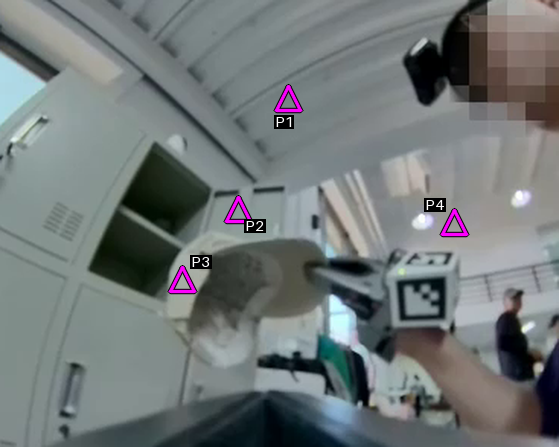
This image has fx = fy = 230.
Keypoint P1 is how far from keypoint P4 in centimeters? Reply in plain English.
About 507.8 centimeters apart.

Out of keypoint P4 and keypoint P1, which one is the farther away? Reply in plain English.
Keypoint P4 is further away.

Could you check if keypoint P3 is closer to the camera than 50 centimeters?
yes

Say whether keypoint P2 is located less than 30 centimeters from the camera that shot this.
no

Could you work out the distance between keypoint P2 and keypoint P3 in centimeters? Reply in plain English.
About 45.9 centimeters.

